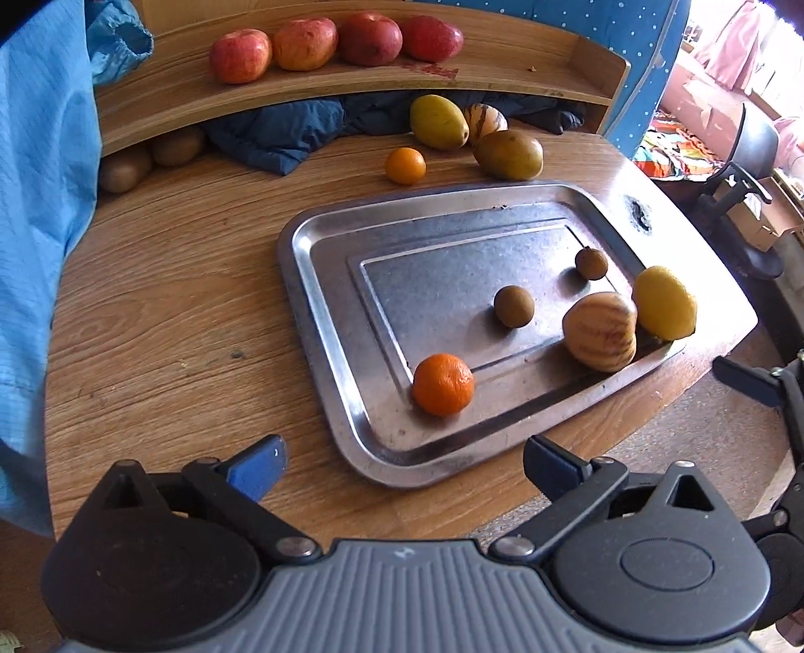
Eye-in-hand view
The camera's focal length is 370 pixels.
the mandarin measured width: 1.3in
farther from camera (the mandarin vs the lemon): the lemon
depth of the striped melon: 8.1in
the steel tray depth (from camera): 9.6in
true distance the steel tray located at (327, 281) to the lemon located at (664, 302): 9.7in
